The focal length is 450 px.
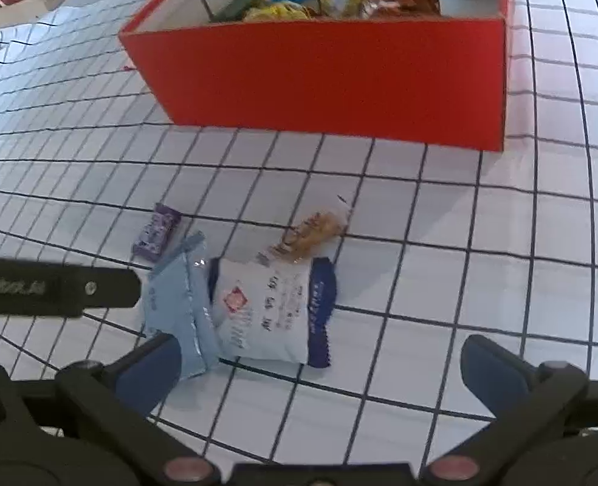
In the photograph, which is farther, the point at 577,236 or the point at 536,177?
the point at 536,177

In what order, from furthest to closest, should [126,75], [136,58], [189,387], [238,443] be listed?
[126,75]
[136,58]
[189,387]
[238,443]

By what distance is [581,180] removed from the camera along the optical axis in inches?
9.58

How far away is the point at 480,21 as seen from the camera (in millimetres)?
190

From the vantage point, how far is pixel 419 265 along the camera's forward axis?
25.0 centimetres

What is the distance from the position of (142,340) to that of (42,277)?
0.149 meters

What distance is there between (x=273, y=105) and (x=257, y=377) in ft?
0.610

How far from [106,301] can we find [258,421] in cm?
10.6

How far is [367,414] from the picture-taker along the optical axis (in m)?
0.215

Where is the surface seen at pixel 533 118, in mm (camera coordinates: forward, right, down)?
(279, 164, -87)

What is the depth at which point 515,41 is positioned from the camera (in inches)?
12.79

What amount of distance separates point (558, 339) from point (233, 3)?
1.284 ft

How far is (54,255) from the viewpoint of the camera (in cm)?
34.8

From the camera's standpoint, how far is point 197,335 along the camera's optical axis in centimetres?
23.8

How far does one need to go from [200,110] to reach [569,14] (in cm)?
34.9

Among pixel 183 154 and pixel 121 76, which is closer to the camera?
pixel 183 154

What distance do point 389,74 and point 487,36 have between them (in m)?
0.065

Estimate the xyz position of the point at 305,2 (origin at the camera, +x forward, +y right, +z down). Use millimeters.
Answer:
(412, 4, -243)

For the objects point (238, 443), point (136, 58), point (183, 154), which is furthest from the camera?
point (183, 154)

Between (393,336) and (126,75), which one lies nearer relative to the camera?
(393,336)

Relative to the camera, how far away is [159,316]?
0.261m

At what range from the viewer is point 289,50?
10.01 inches

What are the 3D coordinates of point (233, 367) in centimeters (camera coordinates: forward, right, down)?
(24.9, -3.8, 7.1)
